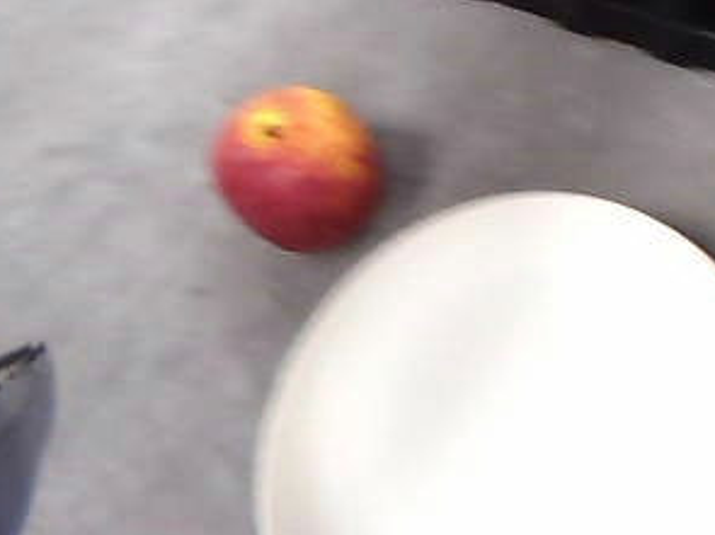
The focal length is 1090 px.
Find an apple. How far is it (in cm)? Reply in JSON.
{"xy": [294, 160], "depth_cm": 47.6}
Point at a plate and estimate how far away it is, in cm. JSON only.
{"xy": [519, 468], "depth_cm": 41.5}
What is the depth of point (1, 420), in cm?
9.4
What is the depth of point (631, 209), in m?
0.44
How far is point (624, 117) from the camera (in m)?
0.50
